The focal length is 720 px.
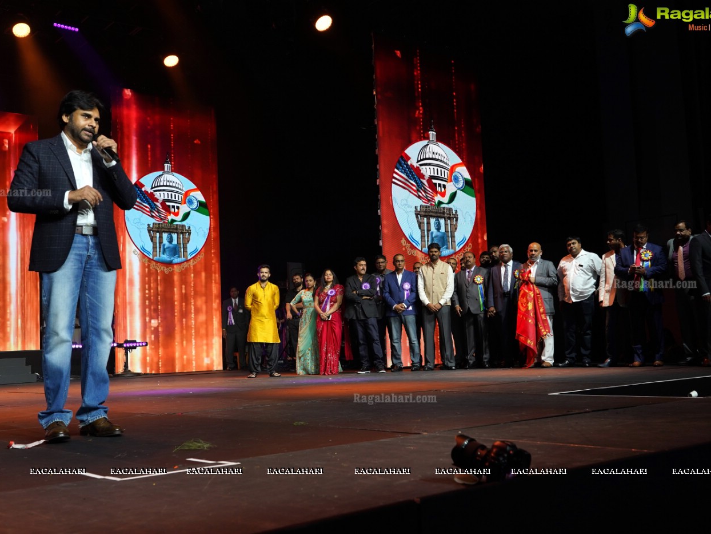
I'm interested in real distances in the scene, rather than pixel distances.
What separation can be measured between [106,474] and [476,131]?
9152 mm

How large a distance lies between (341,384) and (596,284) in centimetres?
319

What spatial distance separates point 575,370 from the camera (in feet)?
21.8

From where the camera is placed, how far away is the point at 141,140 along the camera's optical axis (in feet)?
35.6

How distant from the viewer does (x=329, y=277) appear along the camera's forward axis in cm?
863

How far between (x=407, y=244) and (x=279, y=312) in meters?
3.86

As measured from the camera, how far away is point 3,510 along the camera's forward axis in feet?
4.81

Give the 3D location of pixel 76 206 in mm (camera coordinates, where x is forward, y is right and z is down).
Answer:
(2776, -1073, -231)

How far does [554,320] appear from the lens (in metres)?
8.52

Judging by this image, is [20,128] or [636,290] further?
[20,128]

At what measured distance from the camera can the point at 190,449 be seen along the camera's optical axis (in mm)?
2297

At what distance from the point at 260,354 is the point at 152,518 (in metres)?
6.96

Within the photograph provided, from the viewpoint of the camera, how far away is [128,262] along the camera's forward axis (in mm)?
10518

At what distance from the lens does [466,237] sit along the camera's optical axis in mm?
9708

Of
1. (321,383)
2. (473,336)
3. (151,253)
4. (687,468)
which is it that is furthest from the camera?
(151,253)

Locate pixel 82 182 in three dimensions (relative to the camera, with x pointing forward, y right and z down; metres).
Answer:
(2.88, -1.09, -0.34)

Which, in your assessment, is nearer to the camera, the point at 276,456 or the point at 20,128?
the point at 276,456

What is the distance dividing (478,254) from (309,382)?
410 cm

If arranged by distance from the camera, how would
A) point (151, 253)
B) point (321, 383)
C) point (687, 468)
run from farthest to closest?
1. point (151, 253)
2. point (321, 383)
3. point (687, 468)

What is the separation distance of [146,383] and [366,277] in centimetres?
284

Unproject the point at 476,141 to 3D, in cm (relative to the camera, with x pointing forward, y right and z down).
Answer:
(1029, 174, -179)

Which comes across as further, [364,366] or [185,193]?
[185,193]

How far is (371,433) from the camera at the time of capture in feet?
8.40
